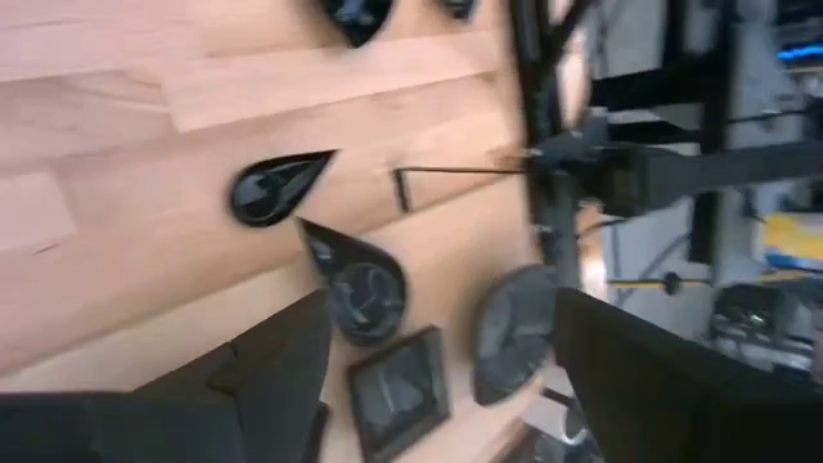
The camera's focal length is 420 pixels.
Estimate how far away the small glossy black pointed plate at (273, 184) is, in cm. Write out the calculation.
Physical size ≈ 4.6 cm
Opposite edges: (278, 159), (289, 214)
Size in pixels = √((289 − 278)² + (214 − 159)²) = 56 px
Depth = focal length × physical size / size in pixels = 420 × 4.6 / 56 = 34.5 cm
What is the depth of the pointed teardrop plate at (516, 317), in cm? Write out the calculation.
Physical size ≈ 8.5 cm
Opposite edges: (511, 394), (516, 270)
Size in pixels = √((516 − 511)² + (394 − 270)²) = 124 px
Depth = focal length × physical size / size in pixels = 420 × 8.5 / 124 = 28.8 cm
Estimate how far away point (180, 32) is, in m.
0.292
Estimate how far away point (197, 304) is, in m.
0.178
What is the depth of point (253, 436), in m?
0.063
